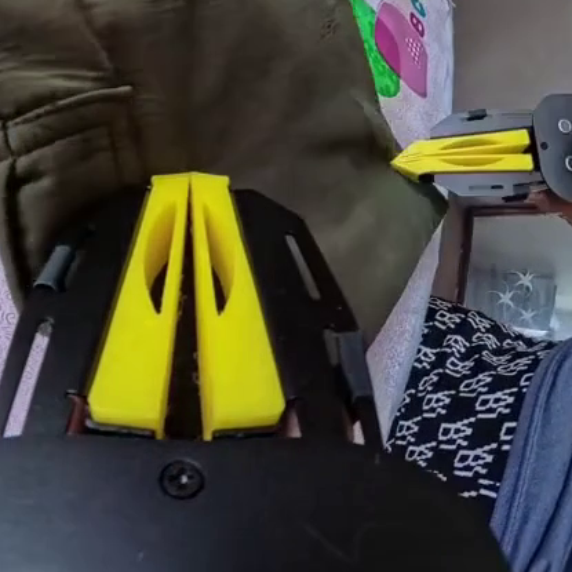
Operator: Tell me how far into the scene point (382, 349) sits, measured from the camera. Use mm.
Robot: About 418 millimetres from the camera.
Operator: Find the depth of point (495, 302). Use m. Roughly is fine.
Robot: 2.97 metres or so.
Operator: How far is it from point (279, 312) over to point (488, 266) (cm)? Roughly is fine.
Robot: About 337 centimetres apart.
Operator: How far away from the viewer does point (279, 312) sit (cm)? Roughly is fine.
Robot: It's roughly 9 centimetres from the lens.
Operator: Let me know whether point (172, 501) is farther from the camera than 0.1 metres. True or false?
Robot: false
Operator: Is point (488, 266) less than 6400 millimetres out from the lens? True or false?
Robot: true
